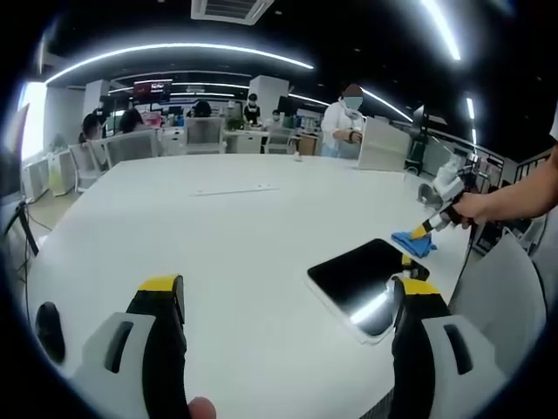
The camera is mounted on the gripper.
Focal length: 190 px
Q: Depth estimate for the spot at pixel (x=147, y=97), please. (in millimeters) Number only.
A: 1264
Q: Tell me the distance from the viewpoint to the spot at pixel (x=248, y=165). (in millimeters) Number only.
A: 912
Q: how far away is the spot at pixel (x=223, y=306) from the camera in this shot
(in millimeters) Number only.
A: 225
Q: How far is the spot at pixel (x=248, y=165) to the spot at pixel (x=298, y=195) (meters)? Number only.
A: 0.373
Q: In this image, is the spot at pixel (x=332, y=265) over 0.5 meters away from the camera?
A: No
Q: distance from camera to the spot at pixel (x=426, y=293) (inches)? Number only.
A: 3.0
